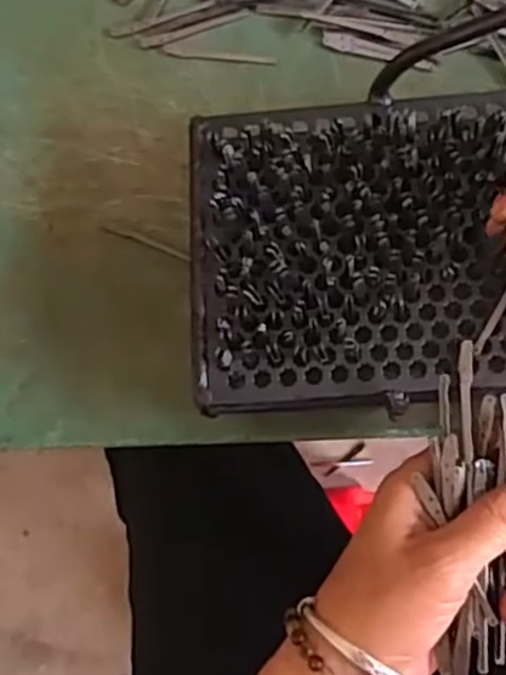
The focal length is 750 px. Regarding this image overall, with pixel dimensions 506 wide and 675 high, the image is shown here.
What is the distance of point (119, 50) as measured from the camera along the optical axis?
0.458m

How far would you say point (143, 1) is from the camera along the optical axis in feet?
1.510

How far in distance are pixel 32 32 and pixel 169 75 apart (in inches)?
3.63

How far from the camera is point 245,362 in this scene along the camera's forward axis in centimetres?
34.5

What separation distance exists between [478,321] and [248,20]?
9.44 inches

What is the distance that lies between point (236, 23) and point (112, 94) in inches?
3.36

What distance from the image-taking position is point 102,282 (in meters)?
0.428

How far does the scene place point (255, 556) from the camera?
1.784ft

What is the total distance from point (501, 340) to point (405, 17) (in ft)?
0.701

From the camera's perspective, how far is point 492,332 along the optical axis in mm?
329

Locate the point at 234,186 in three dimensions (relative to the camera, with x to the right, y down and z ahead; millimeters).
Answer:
(-7, -73, 360)

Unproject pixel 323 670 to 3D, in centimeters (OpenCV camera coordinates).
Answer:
(2.8, 12.6, 28.7)

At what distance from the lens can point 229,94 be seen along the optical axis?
0.440 meters

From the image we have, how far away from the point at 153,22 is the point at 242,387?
247 millimetres

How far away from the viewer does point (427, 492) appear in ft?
1.010

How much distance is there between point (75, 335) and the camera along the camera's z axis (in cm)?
42.3

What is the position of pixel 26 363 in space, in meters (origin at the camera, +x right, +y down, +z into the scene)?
(-0.123, 0.013, 0.428)

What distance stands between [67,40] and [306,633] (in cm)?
36.5
